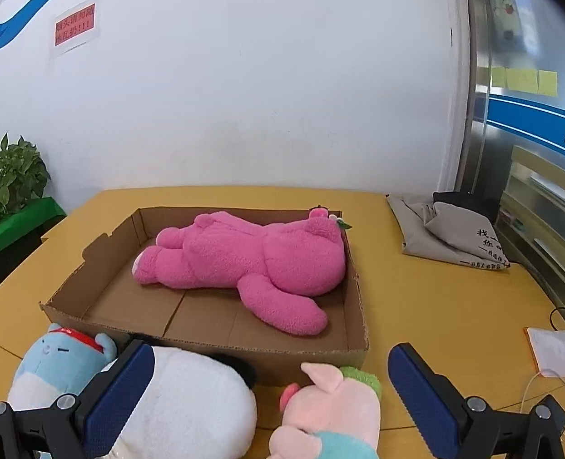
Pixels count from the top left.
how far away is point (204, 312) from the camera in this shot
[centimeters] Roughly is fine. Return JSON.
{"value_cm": 40}
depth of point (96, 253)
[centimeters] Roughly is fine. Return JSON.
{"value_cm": 42}
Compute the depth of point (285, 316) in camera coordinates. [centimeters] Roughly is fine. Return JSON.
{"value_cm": 35}
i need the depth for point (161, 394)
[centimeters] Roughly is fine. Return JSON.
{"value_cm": 18}
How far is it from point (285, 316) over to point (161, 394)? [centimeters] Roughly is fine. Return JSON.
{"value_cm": 20}
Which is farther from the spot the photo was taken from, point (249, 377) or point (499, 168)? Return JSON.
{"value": "point (499, 168)"}
